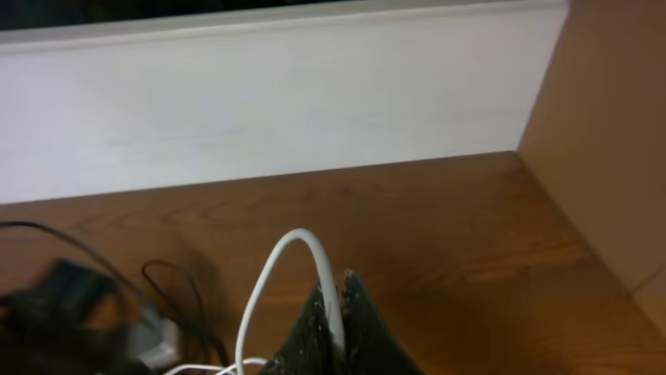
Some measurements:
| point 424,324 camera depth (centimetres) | 57.6 |
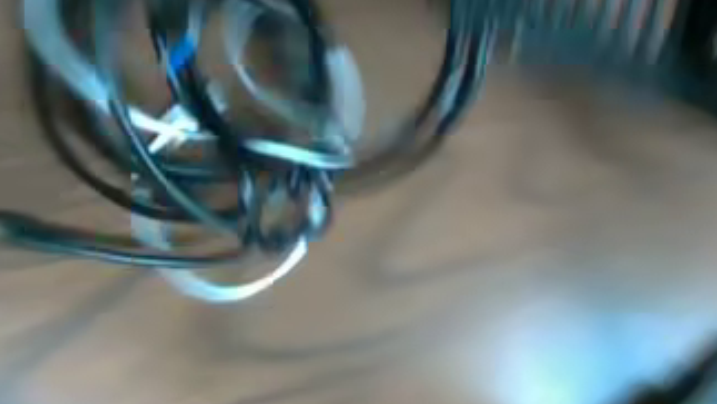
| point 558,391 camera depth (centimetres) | 46.2 |
